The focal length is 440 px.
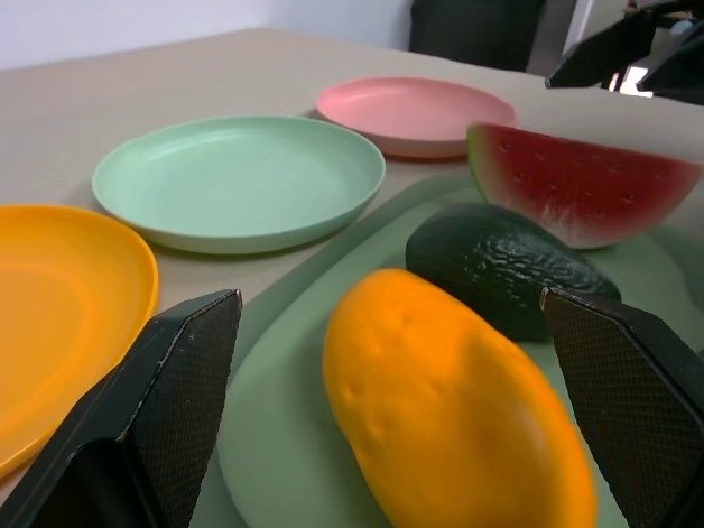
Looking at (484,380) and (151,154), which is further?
(151,154)

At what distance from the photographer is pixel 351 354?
0.425 feet

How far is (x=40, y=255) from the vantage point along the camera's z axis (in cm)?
23.7

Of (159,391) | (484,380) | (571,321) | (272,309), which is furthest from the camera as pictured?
(272,309)

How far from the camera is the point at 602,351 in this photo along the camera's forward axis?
0.078 meters

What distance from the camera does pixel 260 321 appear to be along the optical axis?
7.92 inches

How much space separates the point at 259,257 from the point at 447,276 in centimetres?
11.2

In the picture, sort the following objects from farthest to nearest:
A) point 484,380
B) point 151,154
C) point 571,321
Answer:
point 151,154, point 484,380, point 571,321

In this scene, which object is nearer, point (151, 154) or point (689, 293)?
point (689, 293)

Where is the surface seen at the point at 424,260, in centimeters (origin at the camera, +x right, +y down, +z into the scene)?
(3.0, -0.1, 18.1)

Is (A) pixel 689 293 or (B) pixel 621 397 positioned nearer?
(B) pixel 621 397

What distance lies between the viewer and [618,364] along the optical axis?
0.239 feet

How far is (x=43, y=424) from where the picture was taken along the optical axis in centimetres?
15.6

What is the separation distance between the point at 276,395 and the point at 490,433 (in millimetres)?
85

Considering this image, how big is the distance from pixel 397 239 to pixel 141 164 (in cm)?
20.5

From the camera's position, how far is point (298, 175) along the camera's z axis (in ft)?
1.068

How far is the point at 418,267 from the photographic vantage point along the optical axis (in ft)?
0.600

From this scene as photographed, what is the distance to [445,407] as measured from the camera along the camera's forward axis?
0.111m

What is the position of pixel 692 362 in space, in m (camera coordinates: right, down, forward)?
(0.051, 0.015, 0.065)

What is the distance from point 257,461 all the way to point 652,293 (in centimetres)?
20.3

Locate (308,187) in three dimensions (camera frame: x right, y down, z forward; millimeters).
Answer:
(-30, -53, 310)

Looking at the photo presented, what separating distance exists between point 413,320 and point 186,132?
30.3 centimetres
